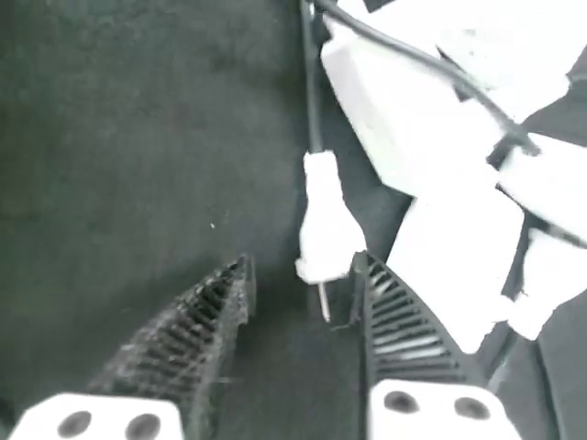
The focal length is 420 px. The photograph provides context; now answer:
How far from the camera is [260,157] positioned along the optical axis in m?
0.13

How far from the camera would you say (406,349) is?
90 mm

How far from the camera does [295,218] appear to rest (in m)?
0.14

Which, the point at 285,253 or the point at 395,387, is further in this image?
the point at 285,253

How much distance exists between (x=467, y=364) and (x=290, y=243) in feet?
0.22

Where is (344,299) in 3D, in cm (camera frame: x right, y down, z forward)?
(2.0, 3.1, 15.0)

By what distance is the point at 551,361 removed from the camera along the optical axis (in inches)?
7.43

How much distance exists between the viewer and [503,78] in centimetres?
12.4

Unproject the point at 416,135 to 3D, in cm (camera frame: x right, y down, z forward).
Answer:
(3.6, -2.2, 11.6)

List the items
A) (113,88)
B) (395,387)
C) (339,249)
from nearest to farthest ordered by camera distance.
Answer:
(395,387) < (113,88) < (339,249)

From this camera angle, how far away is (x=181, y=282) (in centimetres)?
13.2

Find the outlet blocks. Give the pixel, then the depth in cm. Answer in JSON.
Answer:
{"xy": [430, 118], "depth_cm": 11.5}

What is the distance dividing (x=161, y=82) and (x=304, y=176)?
0.166 ft

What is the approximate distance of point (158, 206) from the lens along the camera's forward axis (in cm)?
12.5

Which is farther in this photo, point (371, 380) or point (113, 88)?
point (113, 88)

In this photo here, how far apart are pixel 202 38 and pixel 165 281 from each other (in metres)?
0.07

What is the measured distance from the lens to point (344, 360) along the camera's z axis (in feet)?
0.51
